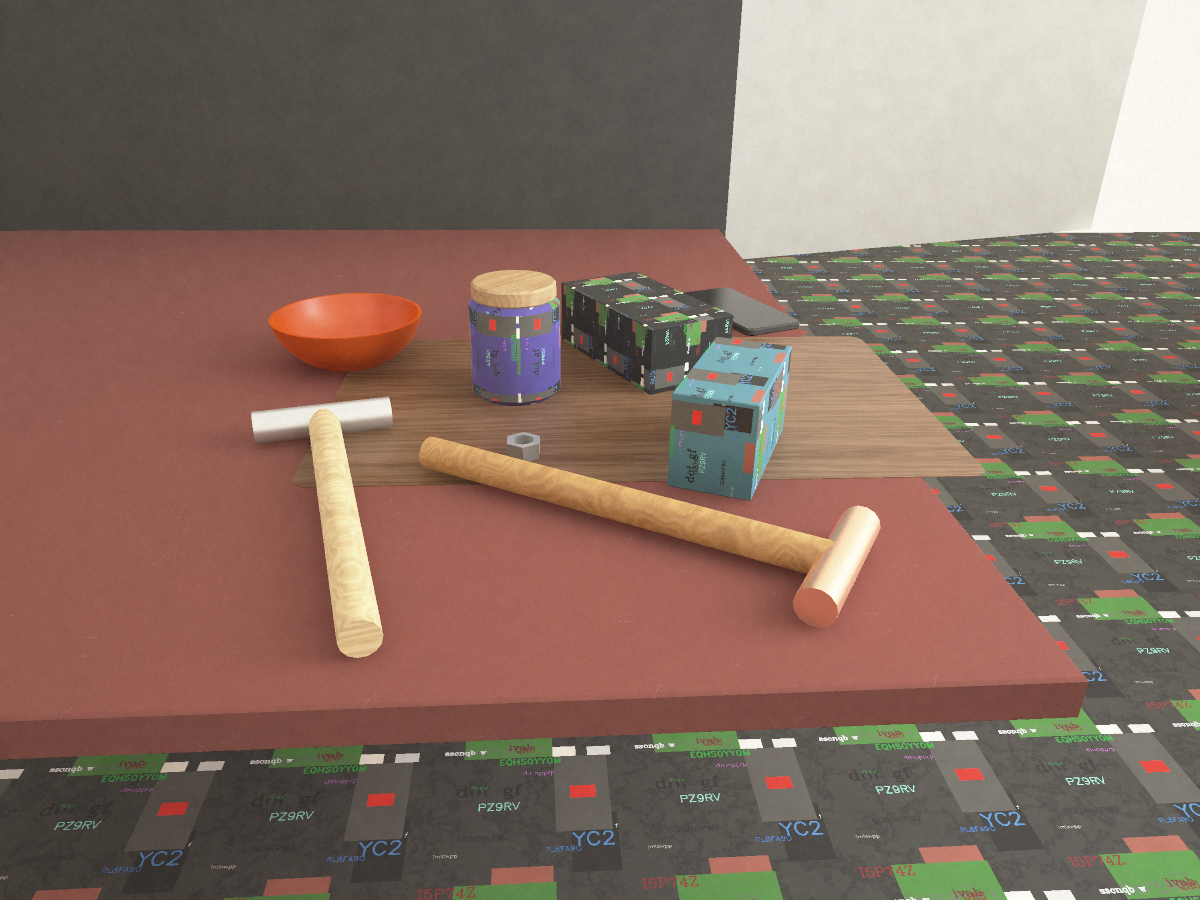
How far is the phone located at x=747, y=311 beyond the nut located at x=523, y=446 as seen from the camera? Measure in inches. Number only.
13.5
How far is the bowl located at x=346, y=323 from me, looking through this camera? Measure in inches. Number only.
38.1
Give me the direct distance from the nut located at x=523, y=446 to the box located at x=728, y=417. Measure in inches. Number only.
6.6
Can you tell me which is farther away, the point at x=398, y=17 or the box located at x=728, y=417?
point at x=398, y=17
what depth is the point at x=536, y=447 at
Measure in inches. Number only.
28.7
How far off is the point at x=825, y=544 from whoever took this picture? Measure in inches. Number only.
22.7
